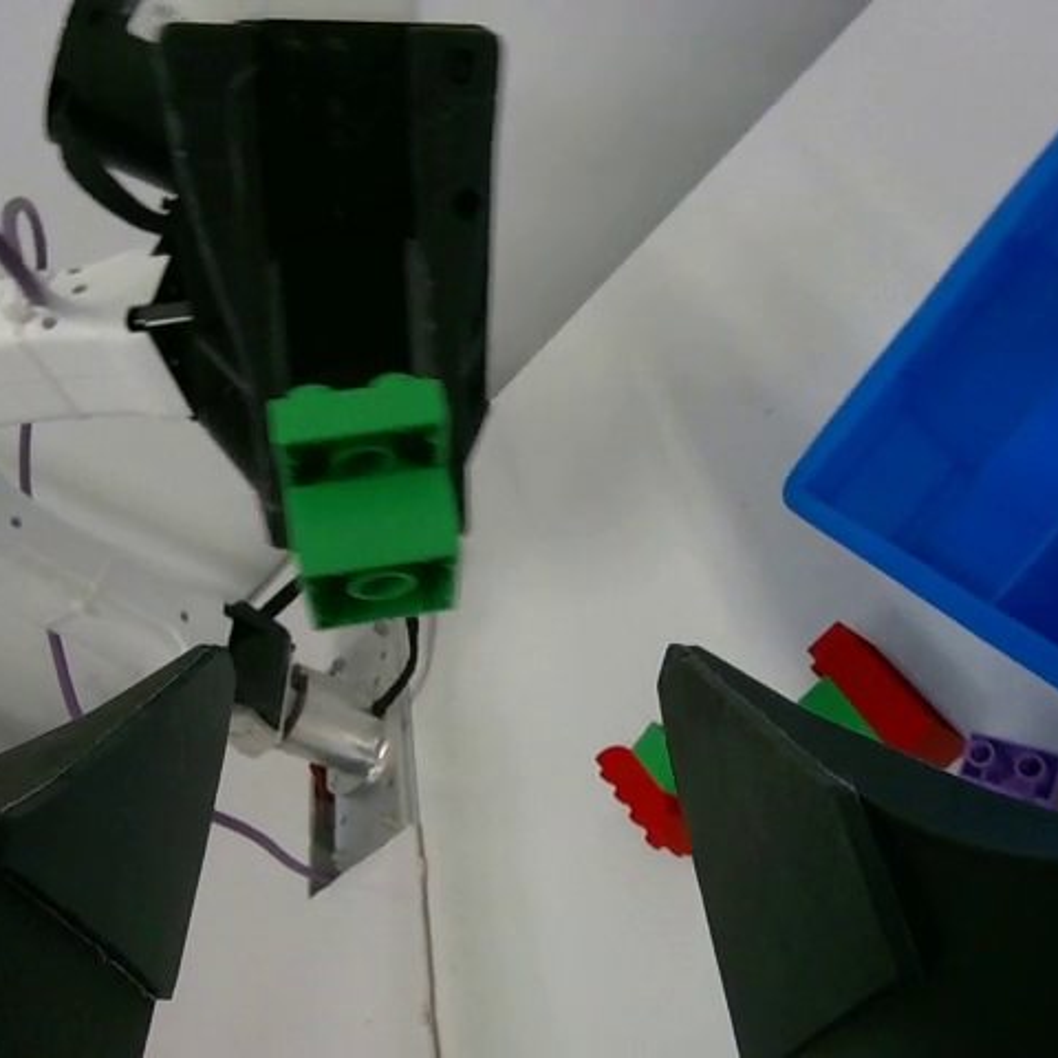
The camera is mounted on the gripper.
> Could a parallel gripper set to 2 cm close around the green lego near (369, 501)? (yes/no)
No
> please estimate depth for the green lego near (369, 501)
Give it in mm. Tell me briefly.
The estimated depth of the green lego near (369, 501) from the camera is 166 mm.
